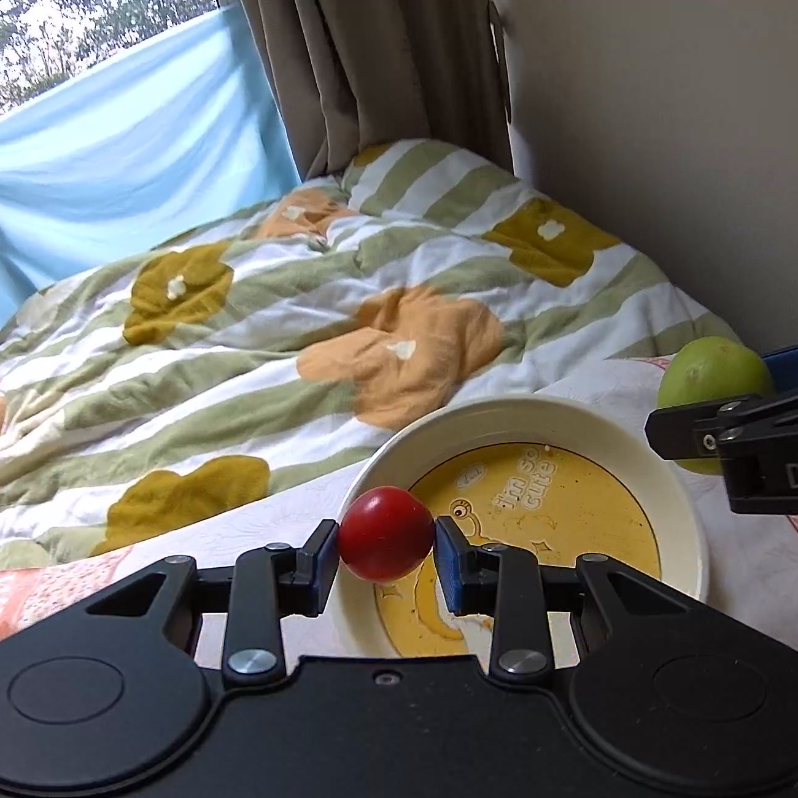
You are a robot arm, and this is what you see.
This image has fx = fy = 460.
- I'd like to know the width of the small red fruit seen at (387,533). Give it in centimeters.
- 3.1 cm
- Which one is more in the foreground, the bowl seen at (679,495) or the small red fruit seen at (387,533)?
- the small red fruit
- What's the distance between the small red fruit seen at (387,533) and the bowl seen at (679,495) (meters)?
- 0.174 m
